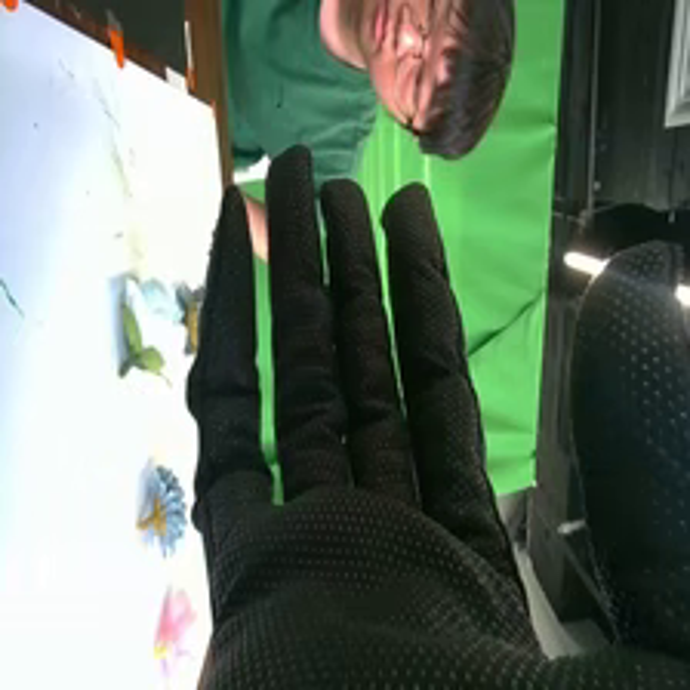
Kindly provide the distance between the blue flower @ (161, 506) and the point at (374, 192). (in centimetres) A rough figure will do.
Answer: about 117 centimetres
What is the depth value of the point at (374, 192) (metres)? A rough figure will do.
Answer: about 1.32 metres
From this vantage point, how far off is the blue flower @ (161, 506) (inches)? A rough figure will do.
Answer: about 9 inches
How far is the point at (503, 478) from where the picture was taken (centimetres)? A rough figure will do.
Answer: about 151 centimetres
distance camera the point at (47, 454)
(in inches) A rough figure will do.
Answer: about 6 inches
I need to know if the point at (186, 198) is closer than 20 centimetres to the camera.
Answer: no
